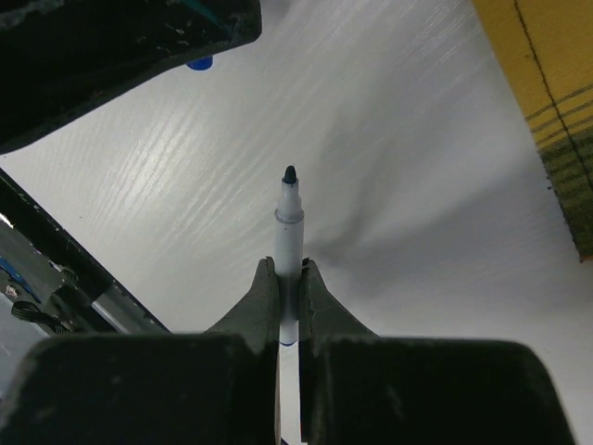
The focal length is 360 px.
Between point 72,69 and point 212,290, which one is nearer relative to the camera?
point 72,69

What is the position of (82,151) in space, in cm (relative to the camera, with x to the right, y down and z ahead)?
(-10.9, -3.7, 18.3)

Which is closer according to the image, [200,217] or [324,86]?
[324,86]

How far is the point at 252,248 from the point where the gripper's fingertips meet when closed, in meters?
0.026

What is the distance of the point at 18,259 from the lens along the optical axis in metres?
0.274

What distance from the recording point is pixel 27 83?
7.9 cm

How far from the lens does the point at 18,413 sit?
31 millimetres

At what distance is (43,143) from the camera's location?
0.193 m

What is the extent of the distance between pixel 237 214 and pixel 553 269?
11.9 centimetres

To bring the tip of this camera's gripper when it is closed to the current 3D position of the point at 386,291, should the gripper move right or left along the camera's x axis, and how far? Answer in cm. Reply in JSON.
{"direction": "right", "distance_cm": 3.9}

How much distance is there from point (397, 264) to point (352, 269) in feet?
0.062

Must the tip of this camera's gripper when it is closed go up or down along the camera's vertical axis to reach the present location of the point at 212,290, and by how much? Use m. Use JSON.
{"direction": "down", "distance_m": 0.020}

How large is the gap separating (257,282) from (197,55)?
0.067 m

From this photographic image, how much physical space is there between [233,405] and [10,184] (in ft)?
0.992

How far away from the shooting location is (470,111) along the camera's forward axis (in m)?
0.102

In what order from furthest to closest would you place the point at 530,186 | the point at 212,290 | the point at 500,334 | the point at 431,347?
the point at 212,290 > the point at 500,334 > the point at 530,186 > the point at 431,347

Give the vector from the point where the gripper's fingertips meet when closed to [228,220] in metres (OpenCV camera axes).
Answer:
(-0.029, -0.018, 0.015)

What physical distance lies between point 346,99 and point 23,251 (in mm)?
273

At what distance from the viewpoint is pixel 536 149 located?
99 mm

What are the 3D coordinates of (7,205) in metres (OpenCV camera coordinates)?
(-0.207, -0.013, 0.257)

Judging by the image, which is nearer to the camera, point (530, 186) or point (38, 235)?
point (530, 186)

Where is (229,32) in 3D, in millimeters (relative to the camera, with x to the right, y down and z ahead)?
(-18, -50, 95)

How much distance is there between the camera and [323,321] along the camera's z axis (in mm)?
84

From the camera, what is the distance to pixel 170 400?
1.23 inches

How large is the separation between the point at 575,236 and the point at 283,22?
0.105 metres

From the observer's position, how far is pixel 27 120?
0.082 metres

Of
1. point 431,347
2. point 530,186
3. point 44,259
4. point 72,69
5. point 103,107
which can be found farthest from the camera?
point 44,259
